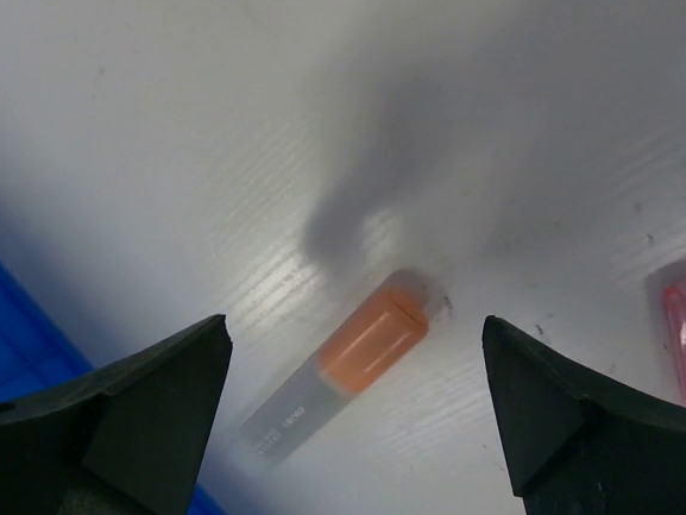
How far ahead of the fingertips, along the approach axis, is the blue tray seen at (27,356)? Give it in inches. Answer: 0.7 in
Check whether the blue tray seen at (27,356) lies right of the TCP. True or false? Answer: false
